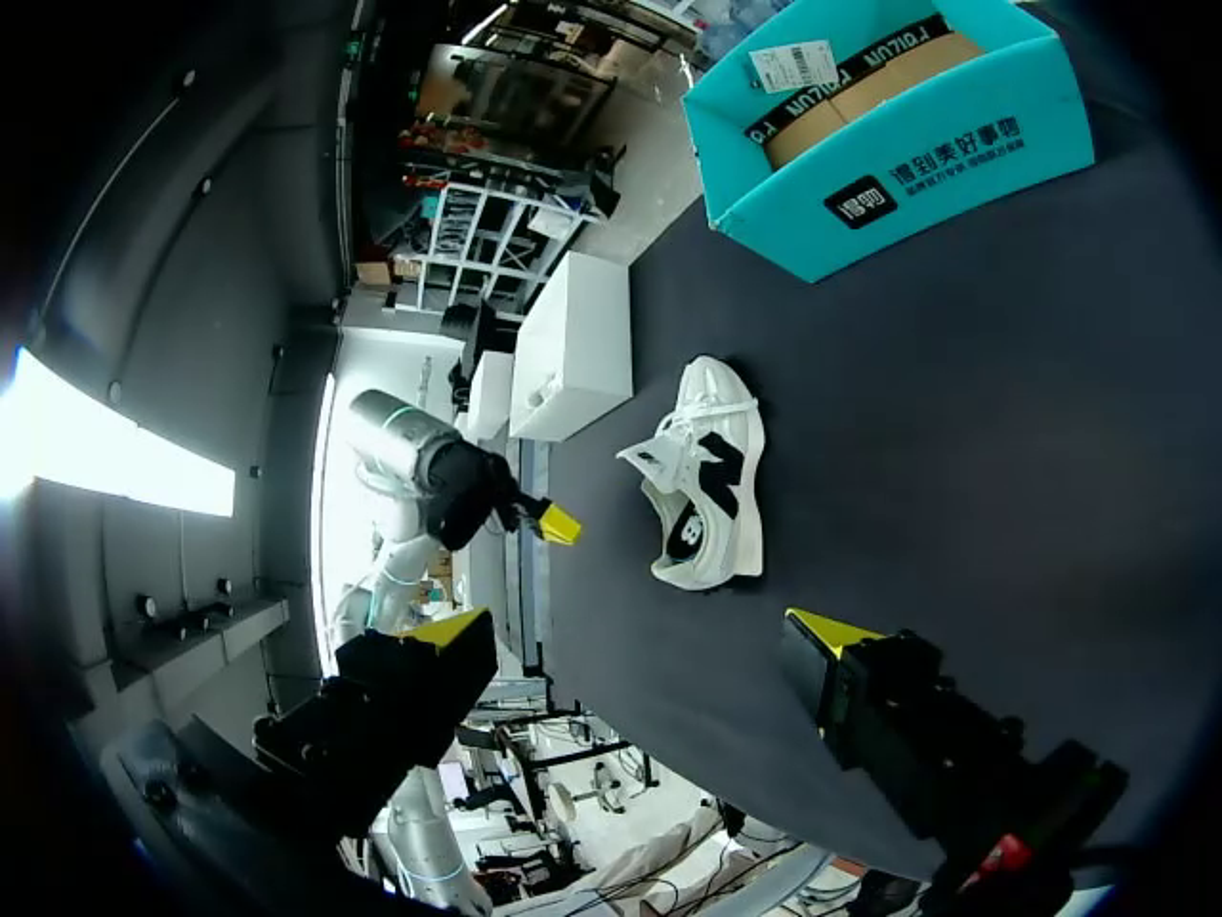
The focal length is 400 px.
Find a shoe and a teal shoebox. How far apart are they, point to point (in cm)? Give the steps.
Shoe: pixel (697, 463), depth ~ 43.8 cm
Teal shoebox: pixel (829, 209), depth ~ 27.3 cm
Difference in the image plane ~ 24.9 cm
Depth difference = 43.8 - 27.3 = 16.5 cm
Distance = sqrt(difference in the image plane**2 + depth difference**2) = sqrt(24.9**2 + 16.5**2) = 29.9 cm
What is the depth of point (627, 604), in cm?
70.5
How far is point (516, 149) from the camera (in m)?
2.579
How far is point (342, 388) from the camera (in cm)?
391.8
